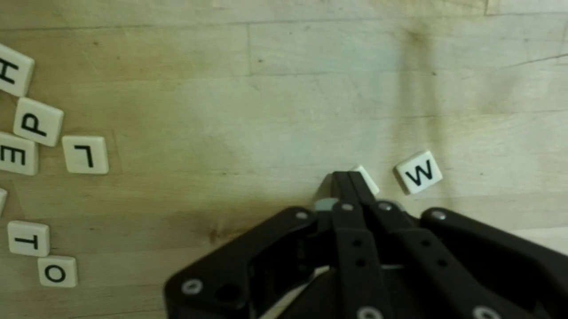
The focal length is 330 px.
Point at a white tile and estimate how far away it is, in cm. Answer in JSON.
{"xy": [38, 122], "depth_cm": 15.3}
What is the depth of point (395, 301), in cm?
8.3
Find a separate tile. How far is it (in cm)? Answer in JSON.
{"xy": [83, 147], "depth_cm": 15.8}
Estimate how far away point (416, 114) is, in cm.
16.5
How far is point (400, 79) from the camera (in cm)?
15.9
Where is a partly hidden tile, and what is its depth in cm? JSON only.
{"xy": [16, 63], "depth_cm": 14.4}
